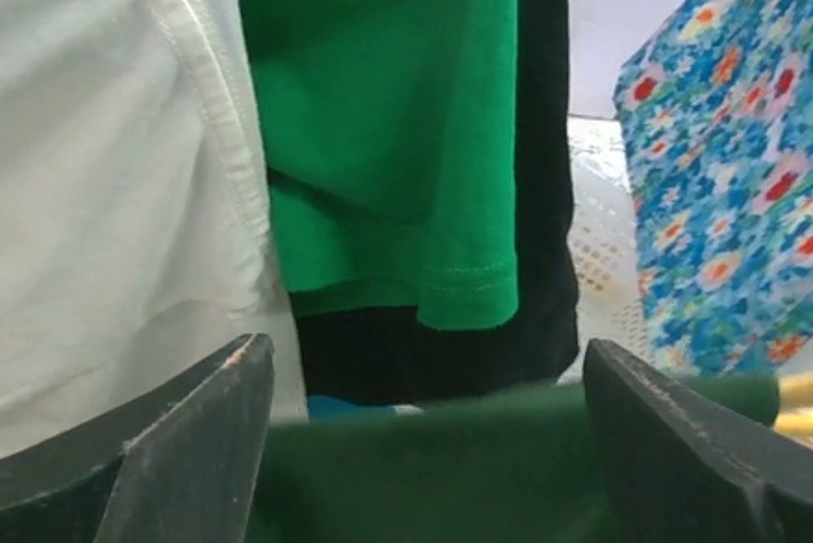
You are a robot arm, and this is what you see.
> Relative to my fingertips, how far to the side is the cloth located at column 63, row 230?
Left 3.8 inches
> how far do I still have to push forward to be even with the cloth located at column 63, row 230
1.8 inches
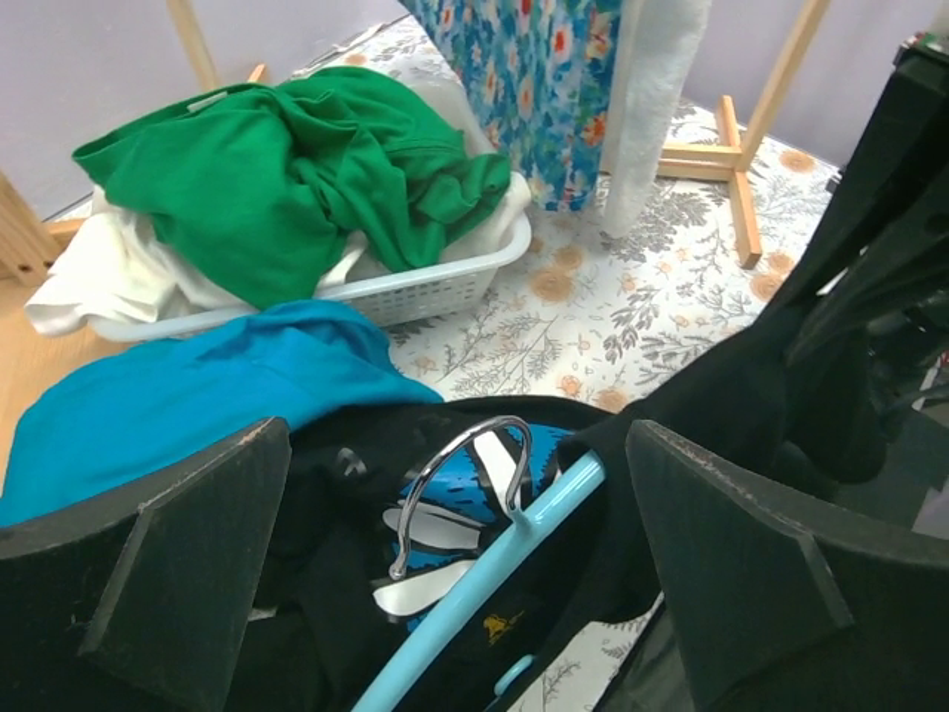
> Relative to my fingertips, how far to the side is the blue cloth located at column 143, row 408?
Left 7.7 inches
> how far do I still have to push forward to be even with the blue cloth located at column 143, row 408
4.8 inches
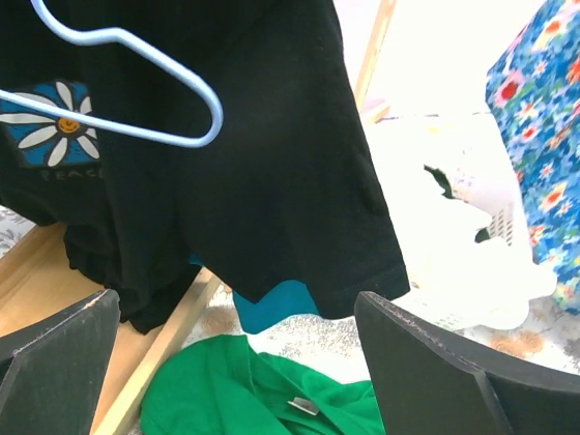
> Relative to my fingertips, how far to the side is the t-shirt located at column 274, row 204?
Right 0.9 inches
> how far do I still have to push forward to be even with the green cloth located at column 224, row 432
1.4 inches
